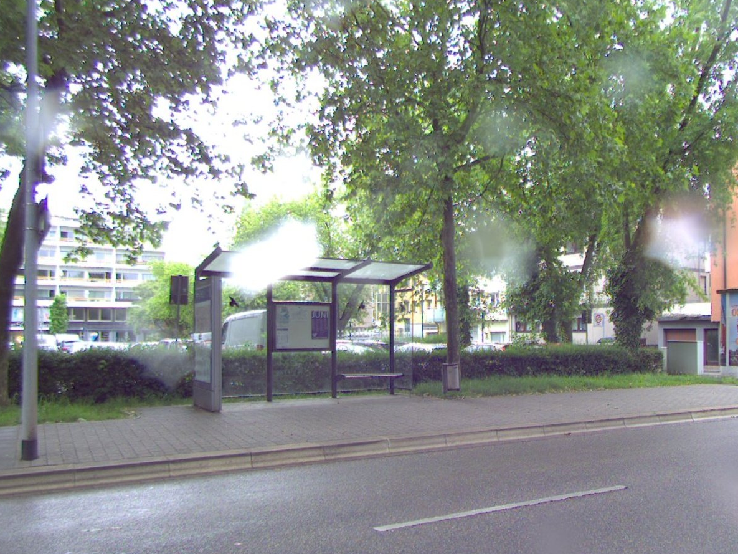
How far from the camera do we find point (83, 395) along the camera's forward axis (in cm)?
1267

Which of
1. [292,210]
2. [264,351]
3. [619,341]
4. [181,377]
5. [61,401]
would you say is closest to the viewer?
[61,401]

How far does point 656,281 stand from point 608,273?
62.3 inches

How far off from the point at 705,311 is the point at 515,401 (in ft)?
94.8

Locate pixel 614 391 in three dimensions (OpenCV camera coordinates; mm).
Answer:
(5725, 2553, 13975)

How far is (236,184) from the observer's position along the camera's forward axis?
14.2 m

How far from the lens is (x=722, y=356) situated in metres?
21.7

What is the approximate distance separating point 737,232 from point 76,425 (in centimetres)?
3588

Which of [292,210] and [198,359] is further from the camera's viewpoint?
[292,210]

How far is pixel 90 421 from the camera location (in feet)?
30.4

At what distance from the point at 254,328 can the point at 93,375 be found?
471 centimetres

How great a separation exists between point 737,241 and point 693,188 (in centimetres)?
2115

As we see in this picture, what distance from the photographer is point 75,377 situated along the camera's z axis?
12.6 m

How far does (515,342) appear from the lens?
1920 centimetres

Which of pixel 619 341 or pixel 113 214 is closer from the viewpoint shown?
pixel 113 214

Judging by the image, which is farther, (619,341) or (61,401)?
(619,341)

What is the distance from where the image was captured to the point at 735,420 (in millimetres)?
10967

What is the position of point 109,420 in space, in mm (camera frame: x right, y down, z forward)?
(-3936, 2101, 9308)

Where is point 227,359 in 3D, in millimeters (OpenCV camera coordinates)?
(-3319, 1878, 14356)

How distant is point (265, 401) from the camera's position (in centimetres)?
1174

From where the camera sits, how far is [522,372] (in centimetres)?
1845

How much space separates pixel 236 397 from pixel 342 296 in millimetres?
34970

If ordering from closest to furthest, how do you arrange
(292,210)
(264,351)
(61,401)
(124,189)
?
(61,401)
(264,351)
(124,189)
(292,210)
